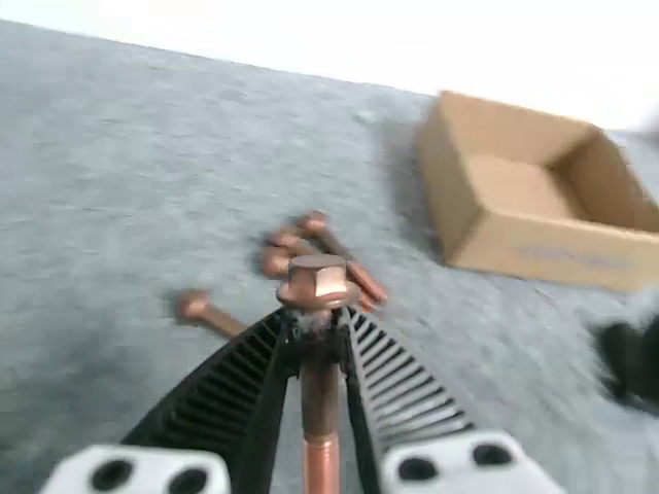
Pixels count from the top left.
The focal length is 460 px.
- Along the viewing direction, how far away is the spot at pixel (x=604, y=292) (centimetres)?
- approx. 34.6 cm
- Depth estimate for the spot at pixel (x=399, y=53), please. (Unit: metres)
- approx. 0.465 m
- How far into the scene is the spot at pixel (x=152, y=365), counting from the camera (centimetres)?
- approx. 21.6 cm
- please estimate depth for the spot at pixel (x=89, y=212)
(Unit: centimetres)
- approx. 27.6 cm
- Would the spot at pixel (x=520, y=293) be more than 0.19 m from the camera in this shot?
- yep
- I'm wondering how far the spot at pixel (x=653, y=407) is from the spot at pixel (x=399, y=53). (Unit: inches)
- approx. 14.5 in
